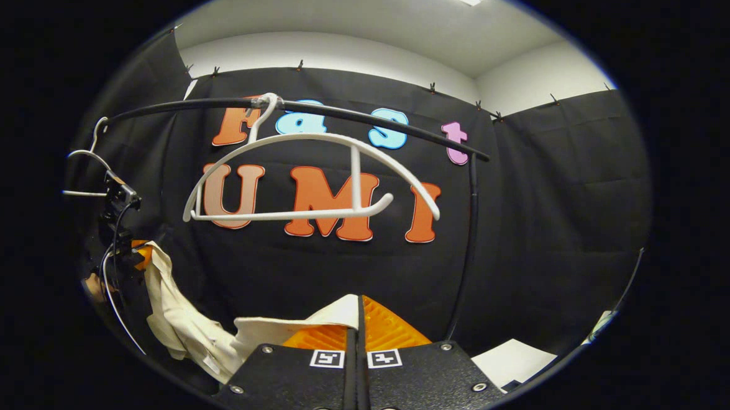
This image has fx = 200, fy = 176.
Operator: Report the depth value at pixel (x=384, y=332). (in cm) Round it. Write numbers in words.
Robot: Nine centimetres.
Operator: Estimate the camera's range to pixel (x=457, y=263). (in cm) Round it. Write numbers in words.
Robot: Ninety-seven centimetres.
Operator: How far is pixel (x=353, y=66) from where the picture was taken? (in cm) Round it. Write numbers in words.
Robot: One hundred thirty-four centimetres.
